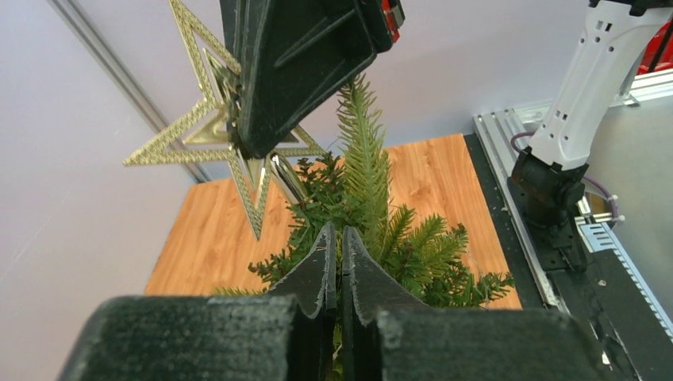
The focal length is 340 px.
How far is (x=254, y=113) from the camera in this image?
0.132 meters

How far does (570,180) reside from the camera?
1.553ft

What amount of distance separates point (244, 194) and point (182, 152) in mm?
31

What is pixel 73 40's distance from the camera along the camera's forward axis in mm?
645

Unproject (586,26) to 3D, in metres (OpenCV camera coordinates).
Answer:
(0.278, -0.190, 0.385)

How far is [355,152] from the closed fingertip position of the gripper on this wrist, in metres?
0.041

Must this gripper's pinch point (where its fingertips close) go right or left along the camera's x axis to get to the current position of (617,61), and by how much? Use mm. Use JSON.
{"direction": "right", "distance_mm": 305}

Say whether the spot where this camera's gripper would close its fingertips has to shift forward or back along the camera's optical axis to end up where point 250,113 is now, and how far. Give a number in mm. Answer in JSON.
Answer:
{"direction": "back", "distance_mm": 18}

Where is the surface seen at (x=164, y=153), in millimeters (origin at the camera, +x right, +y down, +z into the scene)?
(-59, -13, 113)

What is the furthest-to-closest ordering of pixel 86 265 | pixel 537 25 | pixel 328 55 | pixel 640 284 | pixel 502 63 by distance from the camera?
pixel 502 63
pixel 537 25
pixel 86 265
pixel 640 284
pixel 328 55

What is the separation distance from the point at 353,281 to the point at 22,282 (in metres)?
0.645

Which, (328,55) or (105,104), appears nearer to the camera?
(328,55)

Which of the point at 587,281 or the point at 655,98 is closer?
the point at 587,281

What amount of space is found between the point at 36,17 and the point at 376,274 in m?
0.796

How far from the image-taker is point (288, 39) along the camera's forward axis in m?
0.141

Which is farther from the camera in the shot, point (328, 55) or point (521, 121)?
point (521, 121)

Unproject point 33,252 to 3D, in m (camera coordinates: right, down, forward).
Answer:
(-0.480, 0.091, 0.526)

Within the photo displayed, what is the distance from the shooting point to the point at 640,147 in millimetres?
623

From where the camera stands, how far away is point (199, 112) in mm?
121

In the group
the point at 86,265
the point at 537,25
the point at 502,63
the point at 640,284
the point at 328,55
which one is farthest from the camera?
the point at 502,63

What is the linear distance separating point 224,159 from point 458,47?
2.250 feet

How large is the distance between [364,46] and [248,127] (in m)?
0.071

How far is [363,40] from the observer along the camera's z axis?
0.160 m

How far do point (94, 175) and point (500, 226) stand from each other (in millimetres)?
757

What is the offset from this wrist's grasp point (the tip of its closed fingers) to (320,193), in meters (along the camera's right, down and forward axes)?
(-0.010, -0.018, 0.020)

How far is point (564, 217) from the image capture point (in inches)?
21.31

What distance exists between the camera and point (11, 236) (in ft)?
1.646
